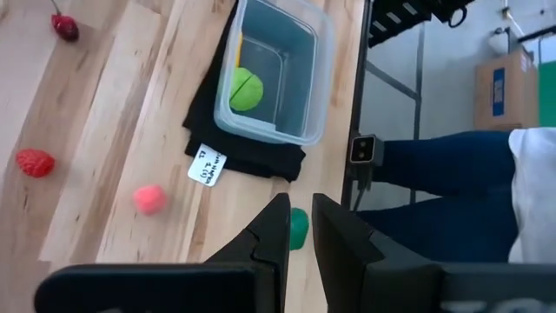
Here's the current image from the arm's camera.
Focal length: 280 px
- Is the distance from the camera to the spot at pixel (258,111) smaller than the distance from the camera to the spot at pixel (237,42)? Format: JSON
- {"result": false}
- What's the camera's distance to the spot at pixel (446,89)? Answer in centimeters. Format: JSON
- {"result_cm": 237.2}
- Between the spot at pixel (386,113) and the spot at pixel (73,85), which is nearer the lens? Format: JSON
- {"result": "spot at pixel (73,85)"}
